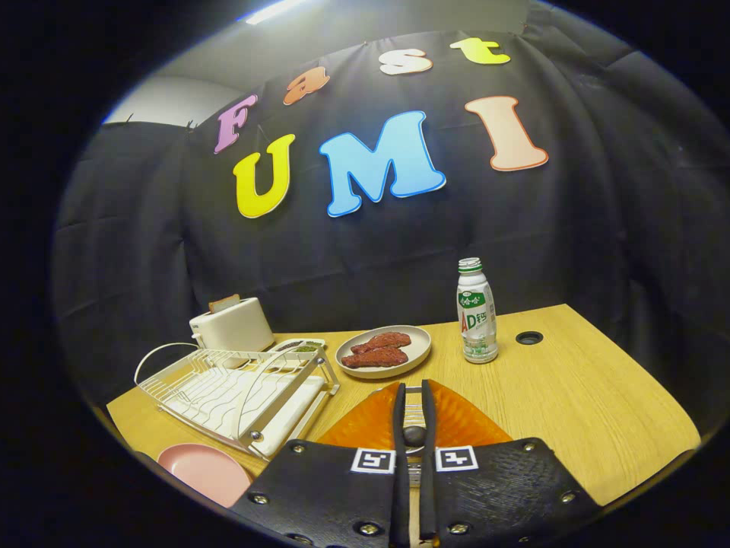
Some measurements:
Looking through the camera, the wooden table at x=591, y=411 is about 15 cm away.
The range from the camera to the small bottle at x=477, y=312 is 35 cm.
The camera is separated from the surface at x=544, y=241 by 49 cm.
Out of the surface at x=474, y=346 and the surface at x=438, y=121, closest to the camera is the surface at x=474, y=346.
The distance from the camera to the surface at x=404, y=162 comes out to 60 cm.
